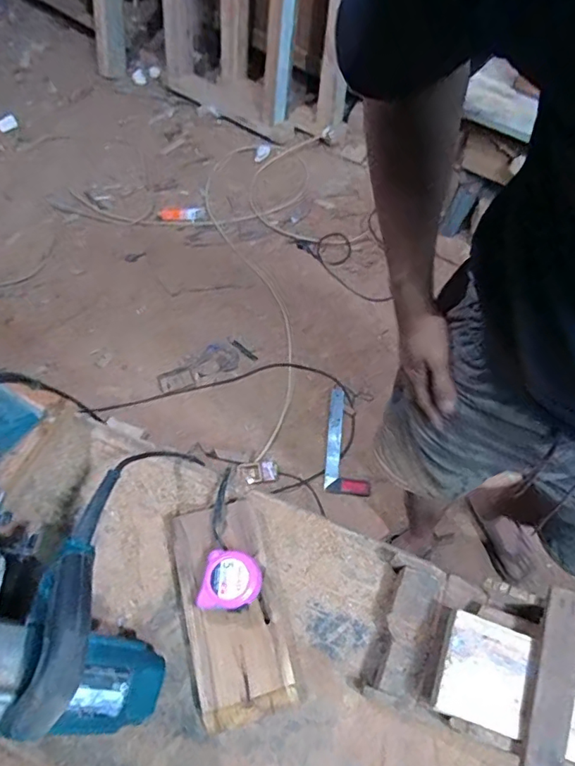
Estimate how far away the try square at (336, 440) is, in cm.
139.4
